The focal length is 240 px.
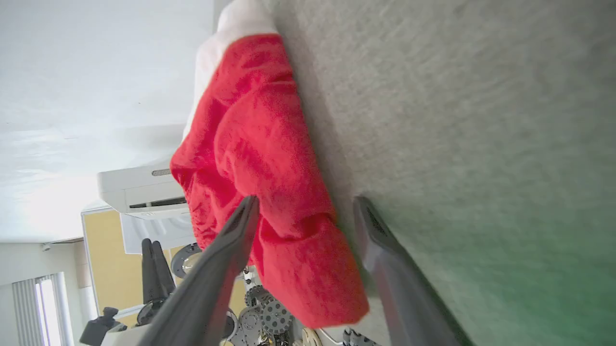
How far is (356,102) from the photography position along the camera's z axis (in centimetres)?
8.7

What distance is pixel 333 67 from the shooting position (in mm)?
93

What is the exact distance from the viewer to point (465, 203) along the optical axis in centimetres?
6.3

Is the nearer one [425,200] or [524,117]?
[524,117]

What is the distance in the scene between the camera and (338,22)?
84 millimetres

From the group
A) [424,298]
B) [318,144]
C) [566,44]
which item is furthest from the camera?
[318,144]

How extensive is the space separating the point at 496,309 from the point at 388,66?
0.075 metres

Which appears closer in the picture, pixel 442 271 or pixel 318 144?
pixel 442 271

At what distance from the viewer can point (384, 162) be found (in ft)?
0.277

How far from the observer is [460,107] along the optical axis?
0.057 meters

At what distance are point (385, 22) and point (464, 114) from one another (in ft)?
0.114

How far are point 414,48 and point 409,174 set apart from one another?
0.037 m

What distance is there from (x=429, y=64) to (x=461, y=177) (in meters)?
0.031

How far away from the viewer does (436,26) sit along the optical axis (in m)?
0.057

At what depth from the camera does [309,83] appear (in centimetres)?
10.8

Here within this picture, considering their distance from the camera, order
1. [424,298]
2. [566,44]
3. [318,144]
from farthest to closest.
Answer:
[318,144], [424,298], [566,44]

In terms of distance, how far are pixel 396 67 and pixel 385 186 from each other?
40mm

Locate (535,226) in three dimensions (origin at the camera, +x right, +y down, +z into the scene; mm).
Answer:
(51, 12, 51)

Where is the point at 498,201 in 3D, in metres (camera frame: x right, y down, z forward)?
(0.046, 0.007, 0.056)

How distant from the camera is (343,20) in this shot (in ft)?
0.267

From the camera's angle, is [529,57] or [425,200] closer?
[529,57]

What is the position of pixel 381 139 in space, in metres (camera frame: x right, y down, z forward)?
(0.026, -0.011, 0.082)
